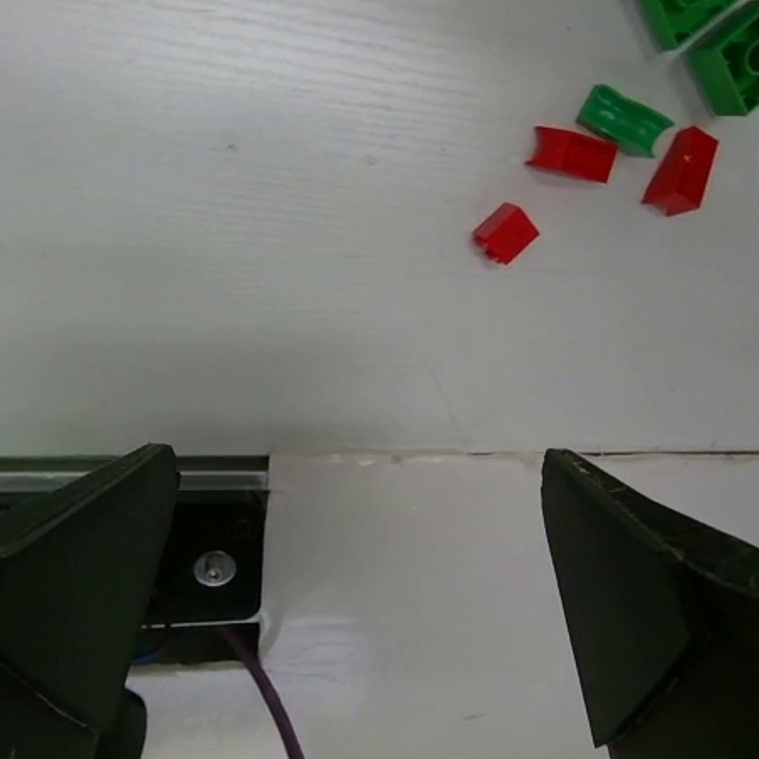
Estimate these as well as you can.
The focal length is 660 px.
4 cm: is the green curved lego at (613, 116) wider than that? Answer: no
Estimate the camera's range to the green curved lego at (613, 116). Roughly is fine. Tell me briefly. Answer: Approximately 27 cm.
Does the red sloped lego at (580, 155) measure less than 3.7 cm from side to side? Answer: yes
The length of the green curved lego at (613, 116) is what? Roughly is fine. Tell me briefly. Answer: Roughly 3 cm.
